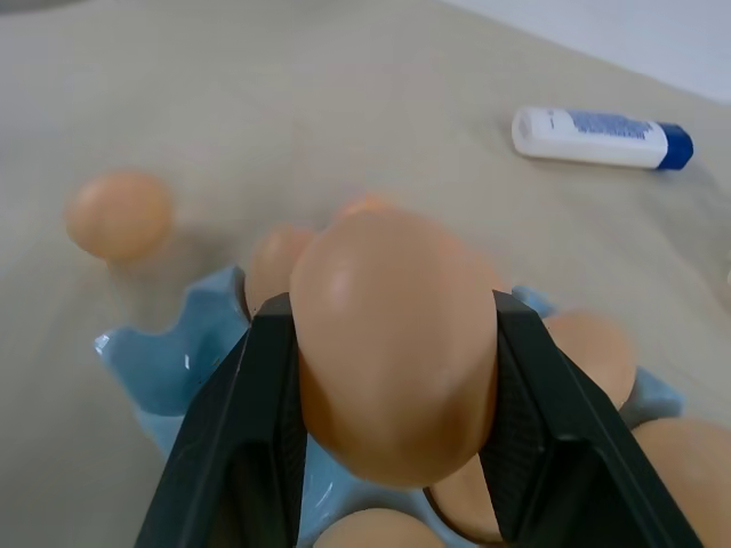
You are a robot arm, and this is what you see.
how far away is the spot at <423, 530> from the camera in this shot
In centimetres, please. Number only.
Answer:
12.0
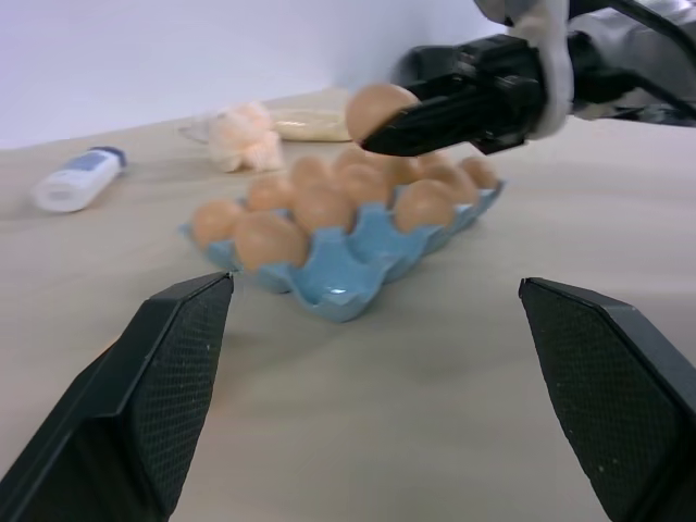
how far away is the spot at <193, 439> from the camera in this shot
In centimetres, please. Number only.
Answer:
7.7
